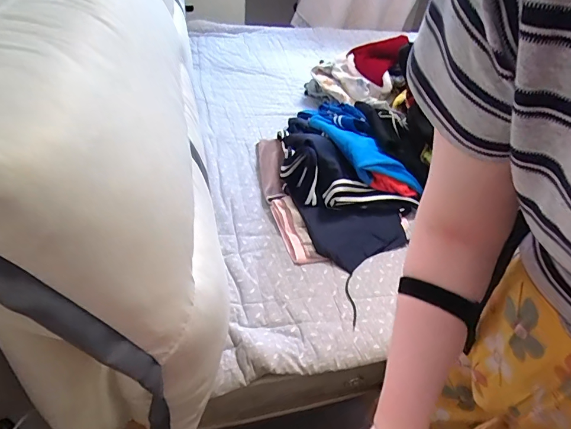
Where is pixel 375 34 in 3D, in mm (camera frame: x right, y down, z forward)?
(520, -1036, 2168)

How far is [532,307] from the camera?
0.415m

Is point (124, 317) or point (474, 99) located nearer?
point (474, 99)

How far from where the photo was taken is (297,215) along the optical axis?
0.968 meters

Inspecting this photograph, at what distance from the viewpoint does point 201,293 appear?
1.633ft

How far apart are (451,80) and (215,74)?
1343 millimetres

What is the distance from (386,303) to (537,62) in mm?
711

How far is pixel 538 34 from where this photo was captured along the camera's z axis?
0.689 feet

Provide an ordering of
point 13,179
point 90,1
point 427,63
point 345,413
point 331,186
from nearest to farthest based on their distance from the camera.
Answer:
point 13,179, point 427,63, point 90,1, point 331,186, point 345,413

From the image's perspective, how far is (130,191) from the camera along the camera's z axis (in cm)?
37.6

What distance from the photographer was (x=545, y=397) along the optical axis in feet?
1.407

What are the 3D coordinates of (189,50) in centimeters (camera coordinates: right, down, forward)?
(-42.2, -72.3, 165.4)

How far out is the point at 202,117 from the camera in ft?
4.131

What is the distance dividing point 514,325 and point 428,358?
146 mm

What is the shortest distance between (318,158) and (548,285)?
2.029 ft

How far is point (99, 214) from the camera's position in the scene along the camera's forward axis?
0.335 m

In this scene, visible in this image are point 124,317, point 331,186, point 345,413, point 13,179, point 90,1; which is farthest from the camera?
point 345,413

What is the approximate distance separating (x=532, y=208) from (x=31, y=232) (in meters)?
0.382

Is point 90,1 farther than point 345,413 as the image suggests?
No

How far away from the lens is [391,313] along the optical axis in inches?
33.15

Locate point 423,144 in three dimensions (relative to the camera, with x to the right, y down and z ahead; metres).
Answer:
(0.413, -0.208, 1.124)

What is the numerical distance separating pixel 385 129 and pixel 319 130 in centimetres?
20.2

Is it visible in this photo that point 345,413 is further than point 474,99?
Yes
